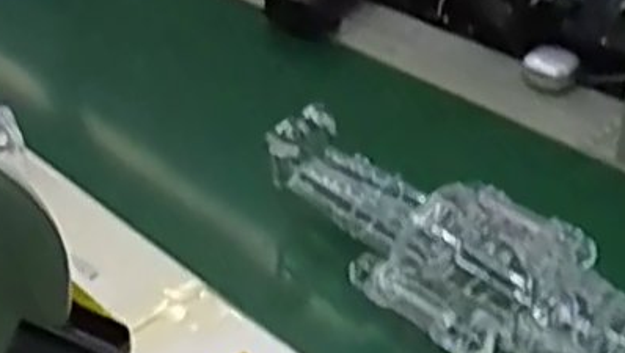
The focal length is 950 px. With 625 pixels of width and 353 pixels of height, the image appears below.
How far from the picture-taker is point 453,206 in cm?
57.2

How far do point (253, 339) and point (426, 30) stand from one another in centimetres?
40.5

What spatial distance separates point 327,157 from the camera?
2.132 ft

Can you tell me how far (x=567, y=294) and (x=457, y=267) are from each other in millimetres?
68

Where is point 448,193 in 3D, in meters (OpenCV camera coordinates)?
(0.082, 0.010, 0.576)

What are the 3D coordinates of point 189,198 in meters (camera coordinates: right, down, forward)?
(-0.200, 0.035, 1.534)

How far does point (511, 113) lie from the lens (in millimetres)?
772

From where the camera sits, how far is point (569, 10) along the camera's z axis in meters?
0.828

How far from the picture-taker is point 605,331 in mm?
506

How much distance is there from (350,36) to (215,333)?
0.370 m

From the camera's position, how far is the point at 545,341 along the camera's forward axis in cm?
52.3

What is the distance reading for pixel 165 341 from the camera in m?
0.560

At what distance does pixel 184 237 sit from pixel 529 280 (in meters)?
1.071

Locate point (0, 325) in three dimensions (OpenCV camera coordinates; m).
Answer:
(-0.154, 0.074, 0.468)

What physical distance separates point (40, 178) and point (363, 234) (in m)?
0.236

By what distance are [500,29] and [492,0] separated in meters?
0.026

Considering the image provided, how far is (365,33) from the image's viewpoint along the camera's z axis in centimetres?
85.9

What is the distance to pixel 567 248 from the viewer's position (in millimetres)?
554
